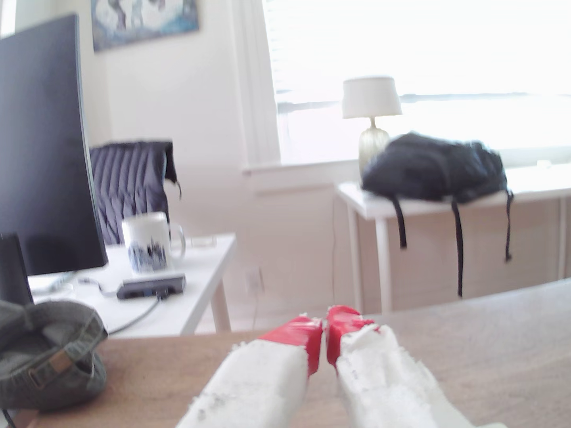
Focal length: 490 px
What's the distance from my viewpoint to the surface at column 453, row 113? Tell me briefly.
Answer:
Roughly 1.80 m from the viewpoint.
Work out how far the surface at column 547, row 158 is from the camera's viewpoint. Tell me briefly.
Answer:
Approximately 1.83 m.
how far away is the surface at column 14, row 247 from the camera in this shot
Tell me briefly.
Answer:
About 0.57 m from the camera.
What depth would a depth sensor at the camera report for the surface at column 55, row 199? Tell me briefly.
Answer:
0.62 m from the camera.
closest to cam between the surface at column 451, row 51 and the surface at column 197, row 310? Answer in a sentence.
Answer:
The surface at column 197, row 310 is closer.
What is the depth value of the surface at column 250, row 38? Tell me briefly.
Answer:
Looks like 1.73 m.
